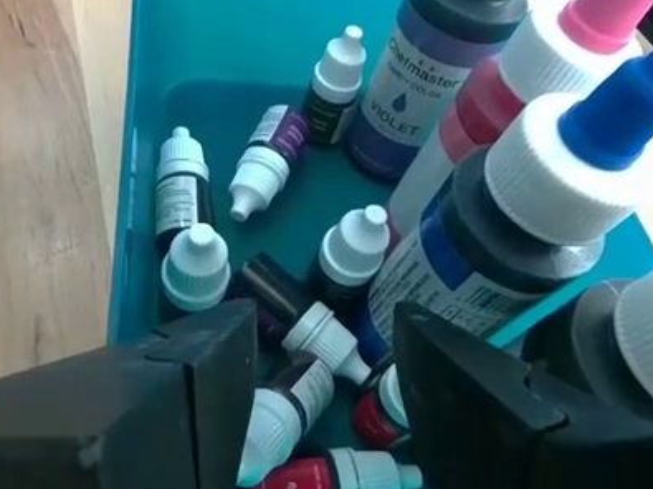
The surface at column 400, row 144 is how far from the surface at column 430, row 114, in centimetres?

1.7

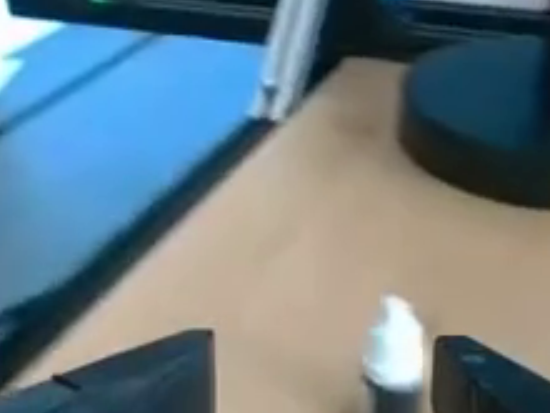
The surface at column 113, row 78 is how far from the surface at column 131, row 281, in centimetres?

247.1

